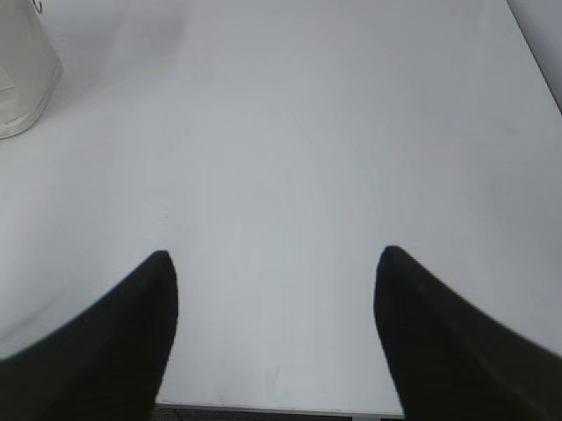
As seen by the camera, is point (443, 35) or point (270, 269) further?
point (443, 35)

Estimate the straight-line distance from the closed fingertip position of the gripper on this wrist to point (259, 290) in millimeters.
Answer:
230

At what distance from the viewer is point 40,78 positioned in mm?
437

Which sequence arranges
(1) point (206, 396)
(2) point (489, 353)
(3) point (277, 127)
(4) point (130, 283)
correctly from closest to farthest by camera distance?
1. (2) point (489, 353)
2. (4) point (130, 283)
3. (1) point (206, 396)
4. (3) point (277, 127)

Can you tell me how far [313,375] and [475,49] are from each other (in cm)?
41.7

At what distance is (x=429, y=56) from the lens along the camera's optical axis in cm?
50.7

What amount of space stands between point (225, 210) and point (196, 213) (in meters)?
0.03

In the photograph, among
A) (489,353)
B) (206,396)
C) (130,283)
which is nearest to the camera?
(489,353)

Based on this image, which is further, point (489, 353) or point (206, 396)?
point (206, 396)

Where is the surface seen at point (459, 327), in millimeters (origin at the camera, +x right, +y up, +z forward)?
(32, -24, 79)

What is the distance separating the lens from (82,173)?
16.41 inches

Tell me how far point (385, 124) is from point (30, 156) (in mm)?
359

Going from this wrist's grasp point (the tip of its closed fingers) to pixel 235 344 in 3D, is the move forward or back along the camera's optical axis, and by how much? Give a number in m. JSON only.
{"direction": "forward", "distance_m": 0.199}

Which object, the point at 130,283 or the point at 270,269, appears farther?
the point at 270,269

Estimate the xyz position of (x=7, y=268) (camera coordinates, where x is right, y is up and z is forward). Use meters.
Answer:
(-0.228, -0.062, 0.360)

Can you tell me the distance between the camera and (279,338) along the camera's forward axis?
1.056 ft

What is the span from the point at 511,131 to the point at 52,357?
1.511ft

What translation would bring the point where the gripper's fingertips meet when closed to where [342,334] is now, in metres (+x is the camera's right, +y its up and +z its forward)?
(0.045, -0.079, 0.201)

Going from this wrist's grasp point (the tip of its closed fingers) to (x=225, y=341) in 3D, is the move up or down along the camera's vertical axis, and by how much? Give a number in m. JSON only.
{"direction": "down", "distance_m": 0.084}

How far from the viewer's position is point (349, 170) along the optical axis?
1.351ft

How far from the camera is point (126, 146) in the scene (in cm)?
43.5

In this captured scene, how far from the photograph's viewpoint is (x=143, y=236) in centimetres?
37.5

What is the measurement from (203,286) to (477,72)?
381mm

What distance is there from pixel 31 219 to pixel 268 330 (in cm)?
23.6

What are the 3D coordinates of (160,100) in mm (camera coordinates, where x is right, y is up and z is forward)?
(-134, 103, 473)

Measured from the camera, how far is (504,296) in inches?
13.26

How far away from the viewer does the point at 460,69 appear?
49.2 cm
